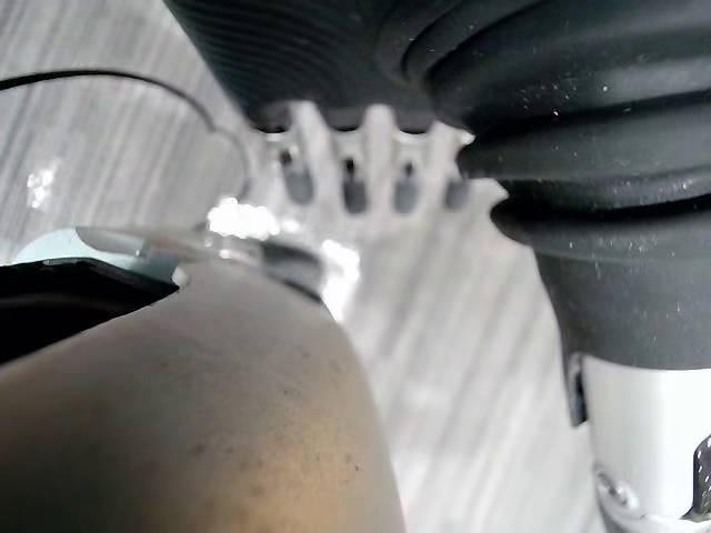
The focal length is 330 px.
Between the spot at (298,63) and the spot at (211,282), the one more in the foreground is the spot at (298,63).
The Euclidean distance from the spot at (298,63) to the spot at (421,252) measures 54 centimeters.
The range from the camera to the spot at (121,54) is 47 centimeters.
distance from the spot at (99,211) to the spot at (211,282) is roughly 51 centimeters
Ranking the spot at (94,131) and the spot at (282,307) by depth, the farther comes out as the spot at (94,131).
The spot at (99,211) is at a depth of 49 centimeters.
The estimated depth of the spot at (421,252) from the camera is 59 centimeters.
A straight line from the spot at (282,307) to the spot at (121,54) would be 56 centimeters long.
